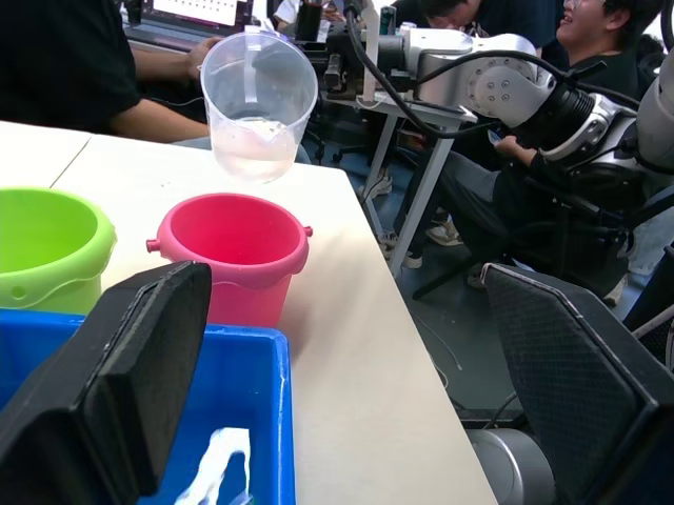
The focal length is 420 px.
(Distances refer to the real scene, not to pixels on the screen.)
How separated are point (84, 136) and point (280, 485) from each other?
0.60m

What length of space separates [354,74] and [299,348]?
228mm

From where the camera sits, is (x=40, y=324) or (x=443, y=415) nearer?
(x=40, y=324)

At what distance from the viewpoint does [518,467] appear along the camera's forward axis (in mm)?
308

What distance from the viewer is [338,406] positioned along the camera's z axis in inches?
11.47

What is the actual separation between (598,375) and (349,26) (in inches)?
12.63

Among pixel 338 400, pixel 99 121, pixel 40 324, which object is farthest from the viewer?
pixel 99 121

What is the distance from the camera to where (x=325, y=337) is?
349mm

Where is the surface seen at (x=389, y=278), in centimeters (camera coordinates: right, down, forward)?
(5.3, 2.1, 42.8)

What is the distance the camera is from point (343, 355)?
335 millimetres

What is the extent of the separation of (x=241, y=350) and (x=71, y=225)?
16.6 centimetres

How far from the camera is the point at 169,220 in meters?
0.28

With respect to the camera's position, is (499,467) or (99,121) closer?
(499,467)

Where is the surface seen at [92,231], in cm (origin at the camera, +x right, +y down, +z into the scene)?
(-16.7, -1.8, 27.9)

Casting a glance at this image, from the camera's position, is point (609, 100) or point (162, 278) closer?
point (162, 278)

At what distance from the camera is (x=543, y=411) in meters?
0.07

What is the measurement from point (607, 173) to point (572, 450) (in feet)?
1.14

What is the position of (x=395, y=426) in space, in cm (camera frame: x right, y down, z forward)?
(4.0, 11.6, 28.6)

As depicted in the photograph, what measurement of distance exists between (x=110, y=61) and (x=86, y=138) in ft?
1.20

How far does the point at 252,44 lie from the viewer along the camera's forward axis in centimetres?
31.4

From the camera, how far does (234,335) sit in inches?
8.79

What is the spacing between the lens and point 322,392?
0.30 meters

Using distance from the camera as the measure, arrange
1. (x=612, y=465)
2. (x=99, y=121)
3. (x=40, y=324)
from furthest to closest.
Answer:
(x=99, y=121)
(x=40, y=324)
(x=612, y=465)
